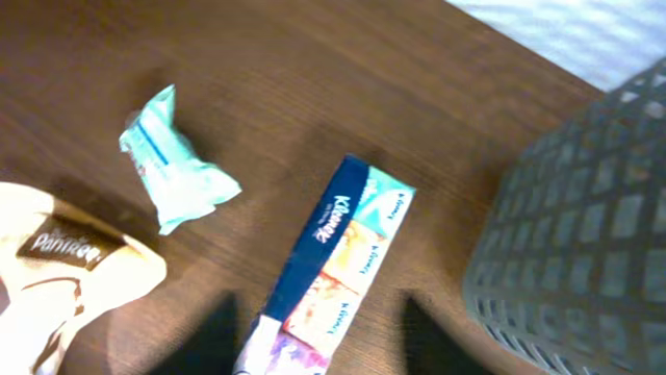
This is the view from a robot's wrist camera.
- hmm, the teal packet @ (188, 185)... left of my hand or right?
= left
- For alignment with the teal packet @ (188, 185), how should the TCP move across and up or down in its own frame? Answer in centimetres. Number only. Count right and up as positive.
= (-12.3, -5.2)
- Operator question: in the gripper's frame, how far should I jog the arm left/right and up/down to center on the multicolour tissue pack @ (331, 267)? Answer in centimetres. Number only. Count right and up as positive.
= (-0.1, -11.3)
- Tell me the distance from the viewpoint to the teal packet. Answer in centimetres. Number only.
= 28.6
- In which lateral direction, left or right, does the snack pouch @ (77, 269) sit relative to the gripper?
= left
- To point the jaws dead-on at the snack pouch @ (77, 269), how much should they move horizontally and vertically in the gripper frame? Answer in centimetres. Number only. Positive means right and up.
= (-20.1, -10.1)
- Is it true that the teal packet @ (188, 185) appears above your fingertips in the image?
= yes
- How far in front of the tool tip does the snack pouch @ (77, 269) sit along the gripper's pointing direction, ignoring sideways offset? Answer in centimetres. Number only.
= 13.7
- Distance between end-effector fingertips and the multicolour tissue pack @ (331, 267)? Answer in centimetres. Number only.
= 19.2
